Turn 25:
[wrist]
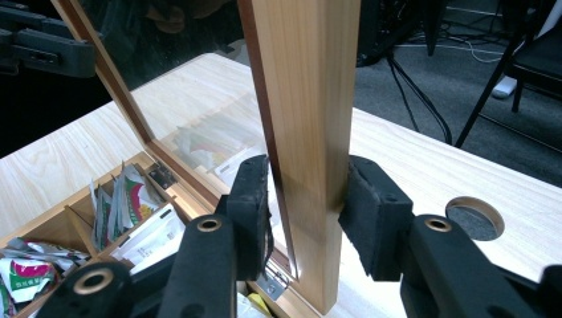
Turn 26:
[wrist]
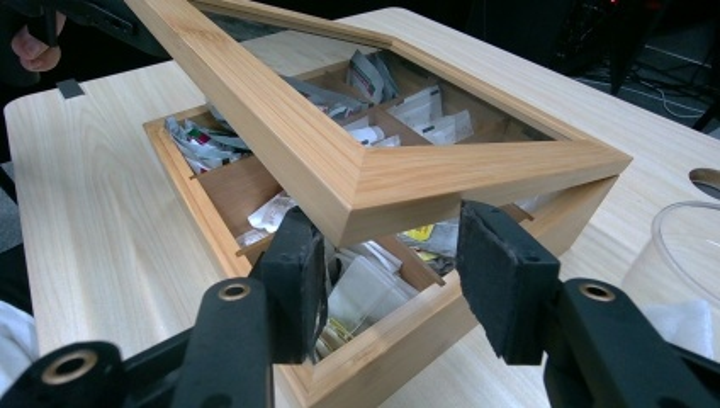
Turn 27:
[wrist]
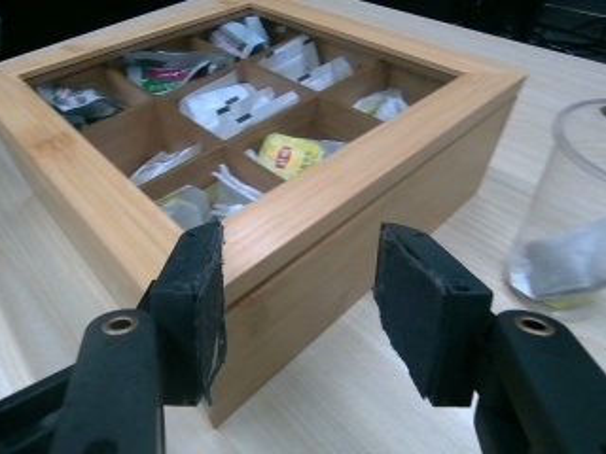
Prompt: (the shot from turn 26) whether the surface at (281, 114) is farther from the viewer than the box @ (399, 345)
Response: no

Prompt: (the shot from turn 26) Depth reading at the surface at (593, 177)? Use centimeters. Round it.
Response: roughly 20 centimetres

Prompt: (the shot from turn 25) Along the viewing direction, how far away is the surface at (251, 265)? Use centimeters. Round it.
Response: roughly 8 centimetres

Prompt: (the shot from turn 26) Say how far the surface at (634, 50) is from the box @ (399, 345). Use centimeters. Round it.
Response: roughly 175 centimetres

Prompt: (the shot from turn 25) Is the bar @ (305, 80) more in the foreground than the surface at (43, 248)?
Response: yes

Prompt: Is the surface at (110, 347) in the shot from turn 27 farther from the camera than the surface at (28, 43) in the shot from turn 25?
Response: no

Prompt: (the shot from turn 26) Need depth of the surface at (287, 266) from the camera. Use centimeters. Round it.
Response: roughly 7 centimetres

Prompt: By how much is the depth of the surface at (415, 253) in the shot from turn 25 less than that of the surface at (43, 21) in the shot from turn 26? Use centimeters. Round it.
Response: 15 centimetres

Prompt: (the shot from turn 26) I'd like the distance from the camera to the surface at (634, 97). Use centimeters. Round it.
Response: roughly 173 centimetres

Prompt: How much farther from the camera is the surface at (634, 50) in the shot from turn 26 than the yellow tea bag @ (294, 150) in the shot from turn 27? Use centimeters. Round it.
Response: 118 centimetres

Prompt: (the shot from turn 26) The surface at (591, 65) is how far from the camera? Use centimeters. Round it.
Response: roughly 190 centimetres

